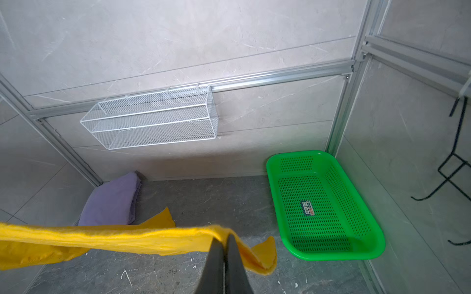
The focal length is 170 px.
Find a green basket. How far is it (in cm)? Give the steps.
Location: (327, 225)
Opposite edges: (314, 151), (337, 259)
Apparent span = sqrt((337 - 314)**2 + (259 - 151)**2) = 110 px
True span ~ 36.4 cm
Depth = focal length * true span / apparent span = 170 * 36.4 / 110 = 56.3 cm
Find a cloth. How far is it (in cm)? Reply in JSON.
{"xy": [110, 205], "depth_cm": 72.5}
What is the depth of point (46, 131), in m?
0.698
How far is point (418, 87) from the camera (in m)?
0.328
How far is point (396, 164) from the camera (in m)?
0.401
